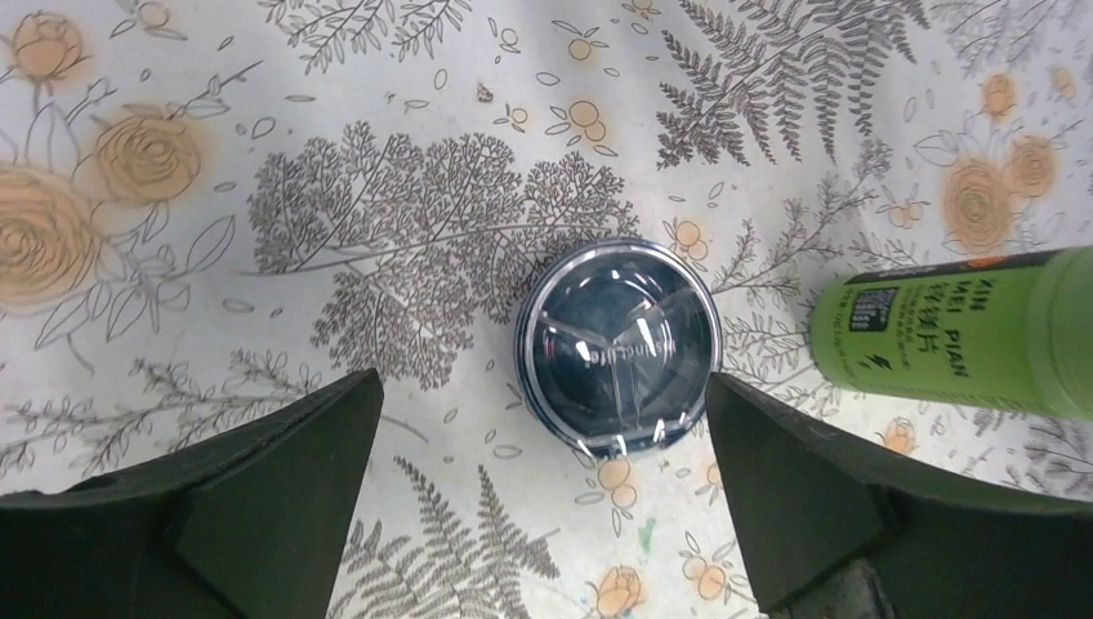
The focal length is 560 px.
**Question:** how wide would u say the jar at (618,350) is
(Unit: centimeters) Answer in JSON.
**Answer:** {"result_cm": 7.5}

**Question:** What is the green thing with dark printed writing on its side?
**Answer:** It is a green cylindrical container, like a bottle or canister, with a printed label.

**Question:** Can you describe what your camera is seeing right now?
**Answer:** Two dark gripper fingers are on either side of a round, dark, shiny-topped object on a floral-patterned cloth, with a green labelled container lying at the right.

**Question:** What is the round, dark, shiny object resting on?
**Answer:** It is resting on a white tablecloth printed with ferns and orange flowers.

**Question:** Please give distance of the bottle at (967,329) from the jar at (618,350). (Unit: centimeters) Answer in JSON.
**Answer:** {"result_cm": 10.6}

